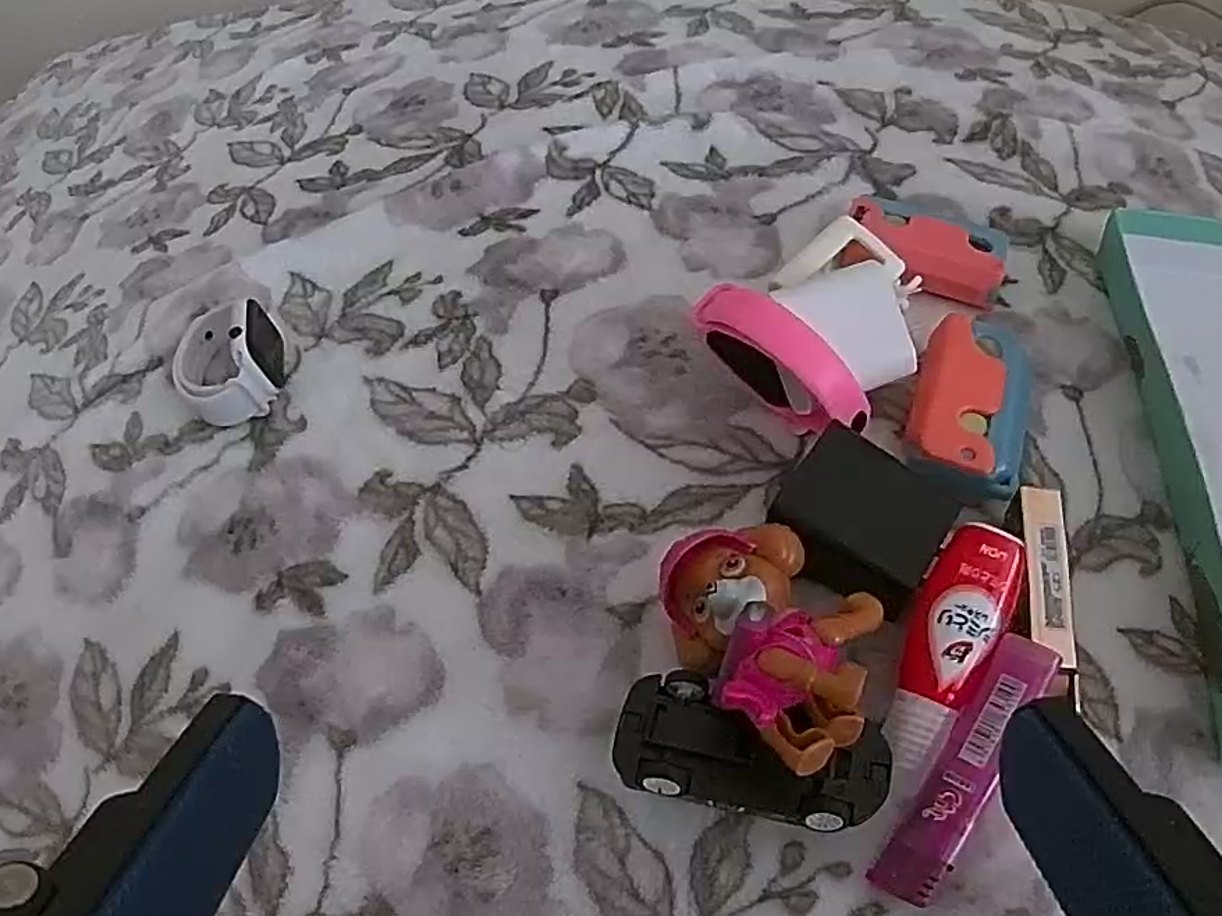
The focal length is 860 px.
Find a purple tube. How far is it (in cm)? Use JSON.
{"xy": [966, 767], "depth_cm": 20.8}
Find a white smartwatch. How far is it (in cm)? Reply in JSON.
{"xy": [231, 359], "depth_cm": 34.3}
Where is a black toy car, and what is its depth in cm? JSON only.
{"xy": [679, 742], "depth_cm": 21.2}
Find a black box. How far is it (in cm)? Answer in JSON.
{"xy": [865, 515], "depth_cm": 24.8}
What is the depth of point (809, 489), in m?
0.253
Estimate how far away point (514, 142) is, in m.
0.423
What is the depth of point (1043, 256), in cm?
34.4
